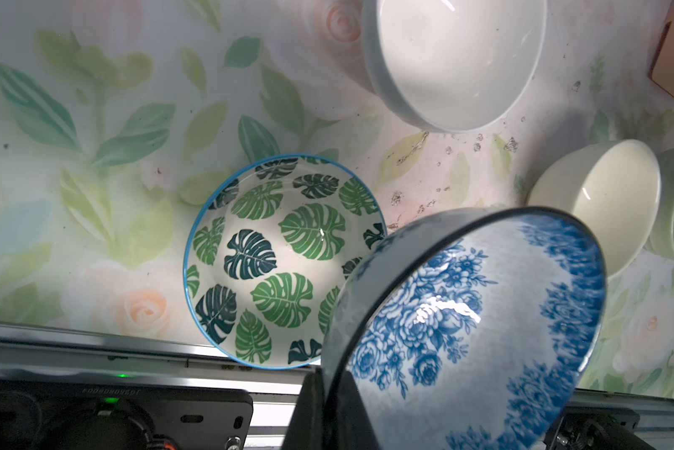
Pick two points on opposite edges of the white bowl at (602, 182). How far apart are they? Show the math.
True size ≈ 10.6 cm
Edges: (566, 155), (650, 231)
Apparent size = √((650 − 566)² + (231 − 155)²) = 113 px
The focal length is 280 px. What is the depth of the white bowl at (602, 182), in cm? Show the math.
Distance = focal length × true size / apparent size = 280 × 10.6 / 113 = 26.3 cm
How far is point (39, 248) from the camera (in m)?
0.17
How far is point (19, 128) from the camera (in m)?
0.16
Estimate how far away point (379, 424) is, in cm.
12.0
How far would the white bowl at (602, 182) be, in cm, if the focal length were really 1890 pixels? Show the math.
Distance = focal length × true size / apparent size = 1890 × 10.6 / 113 = 177.3 cm
